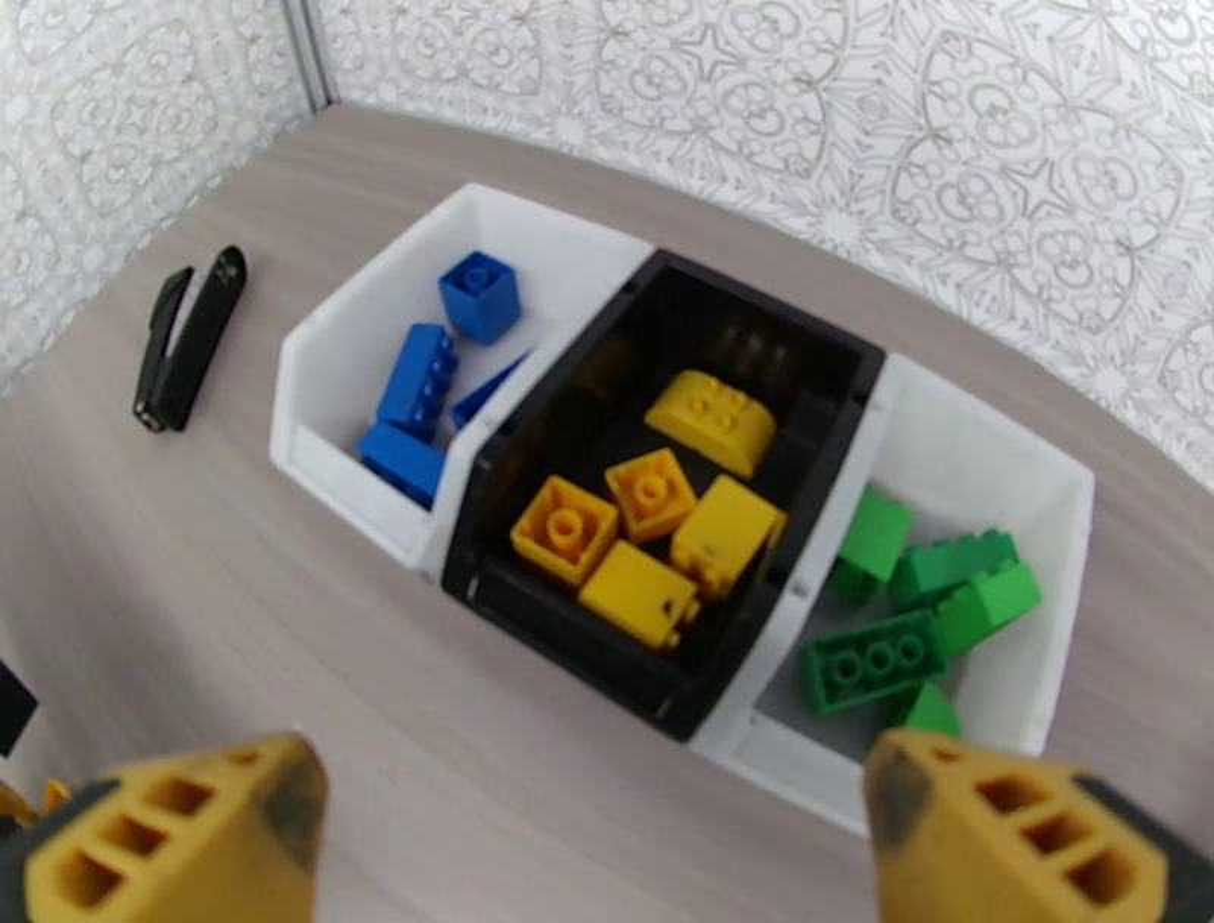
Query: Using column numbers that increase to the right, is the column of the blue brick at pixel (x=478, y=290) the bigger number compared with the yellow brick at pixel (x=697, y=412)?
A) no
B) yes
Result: A
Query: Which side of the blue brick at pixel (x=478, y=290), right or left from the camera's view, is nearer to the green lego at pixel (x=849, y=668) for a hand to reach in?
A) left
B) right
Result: B
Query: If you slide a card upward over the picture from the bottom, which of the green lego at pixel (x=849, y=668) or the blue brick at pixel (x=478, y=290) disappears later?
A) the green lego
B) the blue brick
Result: B
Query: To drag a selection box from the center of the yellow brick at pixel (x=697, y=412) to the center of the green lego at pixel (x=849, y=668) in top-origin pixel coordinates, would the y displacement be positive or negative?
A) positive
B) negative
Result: A
